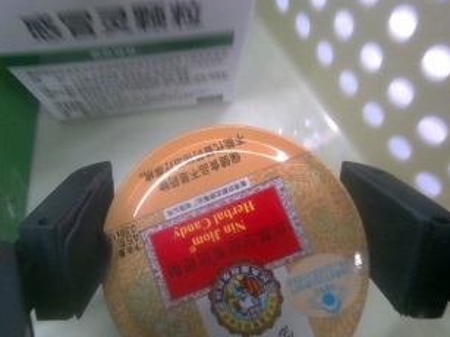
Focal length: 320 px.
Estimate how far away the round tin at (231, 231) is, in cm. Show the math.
Physical size ≈ 6.0 cm
Edge pixels: (107, 231), (362, 231)
Apparent size = 362 − 107 = 255 px
Depth = focal length × physical size / apparent size = 320 × 6.0 / 255 = 7.5 cm
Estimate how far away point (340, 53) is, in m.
0.116
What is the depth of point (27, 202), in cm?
12.6
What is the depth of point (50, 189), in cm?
12.8
